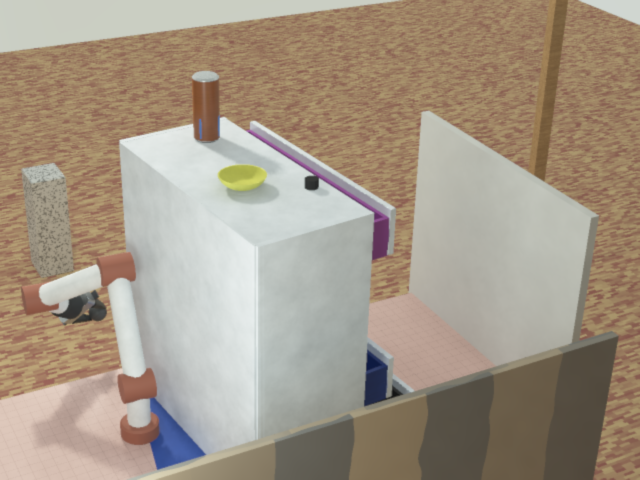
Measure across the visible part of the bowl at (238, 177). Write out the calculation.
True size ≈ 8.6 cm
Edge pixels: (218, 177), (265, 177)
Size in the image = 265 - 218 = 47 px
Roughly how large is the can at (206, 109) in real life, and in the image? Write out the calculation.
True size ≈ 14.0 cm
Edge pixels: (206, 71), (206, 142)
Size in the image = 142 - 71 = 71 px
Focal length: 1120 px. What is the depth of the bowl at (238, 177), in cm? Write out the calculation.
Depth = focal length * true size / size in the image = 1120 * 8.6 / 47 = 204.9 cm
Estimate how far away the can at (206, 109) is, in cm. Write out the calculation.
Depth = focal length * true size / size in the image = 1120 * 14.0 / 71 = 220.8 cm
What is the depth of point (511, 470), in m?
2.202
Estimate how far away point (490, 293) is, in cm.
251.3
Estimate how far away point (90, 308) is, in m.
2.512
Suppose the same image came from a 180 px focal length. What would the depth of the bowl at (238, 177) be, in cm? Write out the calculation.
Depth = focal length * true size / size in the image = 180 * 8.6 / 47 = 32.9 cm
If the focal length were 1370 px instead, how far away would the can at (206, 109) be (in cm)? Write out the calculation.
Depth = focal length * true size / size in the image = 1370 * 14.0 / 71 = 270.1 cm
